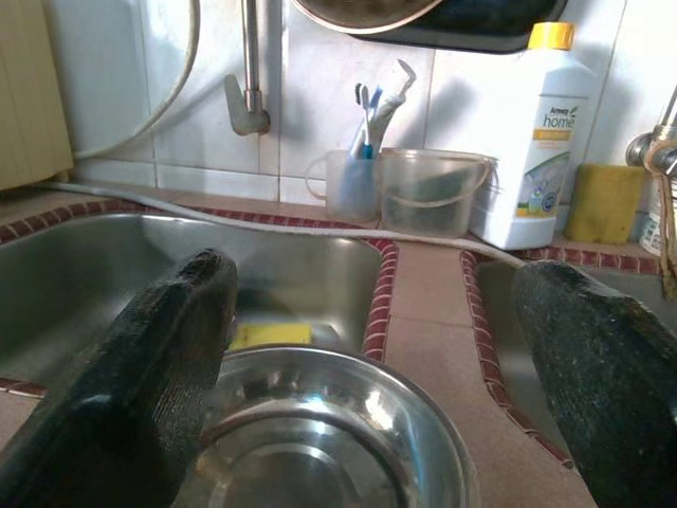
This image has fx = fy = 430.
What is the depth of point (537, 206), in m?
0.459
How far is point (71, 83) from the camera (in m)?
0.602
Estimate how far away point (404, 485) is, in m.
0.185
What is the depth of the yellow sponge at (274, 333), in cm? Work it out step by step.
Actual span: about 9.2 cm
Edges: (235, 337), (310, 330)
Apparent span = sqrt((310 - 235)^2 + (337 - 330)^2) = 75 px
Distance = focal length * actual span / apparent span = 430 * 9.2 / 75 = 52.7 cm
